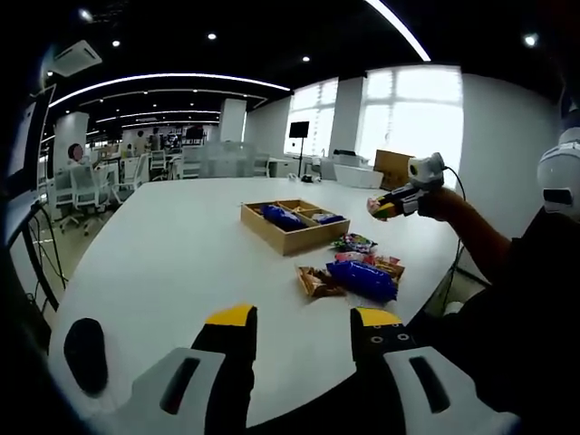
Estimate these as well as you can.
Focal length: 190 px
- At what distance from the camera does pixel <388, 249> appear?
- Roughly 17 inches from the viewpoint.
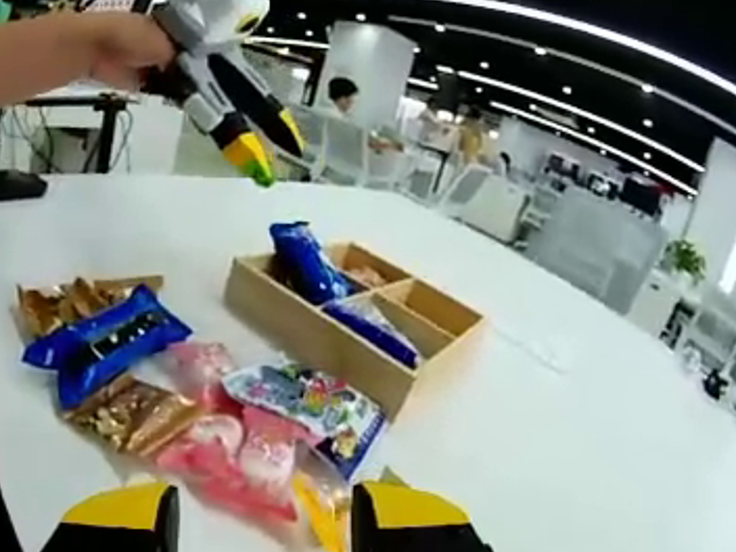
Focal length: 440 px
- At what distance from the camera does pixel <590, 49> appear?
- Roughly 159 inches from the viewpoint.
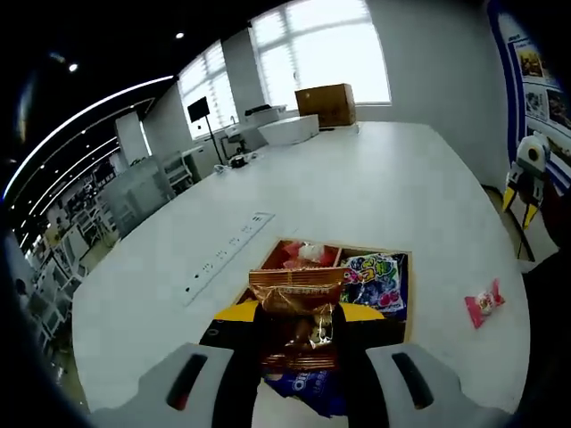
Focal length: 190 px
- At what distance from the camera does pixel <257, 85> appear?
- Roughly 87 inches from the viewpoint.
